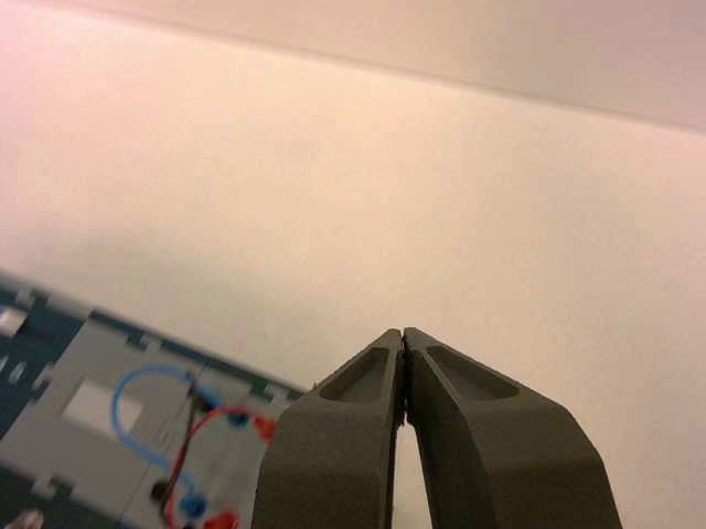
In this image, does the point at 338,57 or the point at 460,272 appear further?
the point at 338,57

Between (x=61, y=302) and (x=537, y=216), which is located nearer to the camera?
(x=61, y=302)

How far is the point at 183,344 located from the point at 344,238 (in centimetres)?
18.8

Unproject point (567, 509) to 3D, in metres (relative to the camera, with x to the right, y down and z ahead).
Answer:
(0.032, 0.036, 0.067)

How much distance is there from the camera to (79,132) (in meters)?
0.545

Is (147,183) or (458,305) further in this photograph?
(147,183)

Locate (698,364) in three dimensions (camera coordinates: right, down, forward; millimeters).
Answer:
(301, 87, 389)

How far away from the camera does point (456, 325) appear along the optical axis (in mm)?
421

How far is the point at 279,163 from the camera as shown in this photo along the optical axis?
1.677 feet

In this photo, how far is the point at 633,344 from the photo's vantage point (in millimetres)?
401

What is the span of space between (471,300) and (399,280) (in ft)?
0.226

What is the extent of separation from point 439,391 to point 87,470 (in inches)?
11.58

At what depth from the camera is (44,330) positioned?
34.8cm

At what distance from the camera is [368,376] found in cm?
10.1

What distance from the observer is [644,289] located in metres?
0.424

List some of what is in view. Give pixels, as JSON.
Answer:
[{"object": "red wire", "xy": [203, 421]}]

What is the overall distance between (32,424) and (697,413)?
1.633 ft

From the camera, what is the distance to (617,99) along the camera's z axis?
50.2 cm
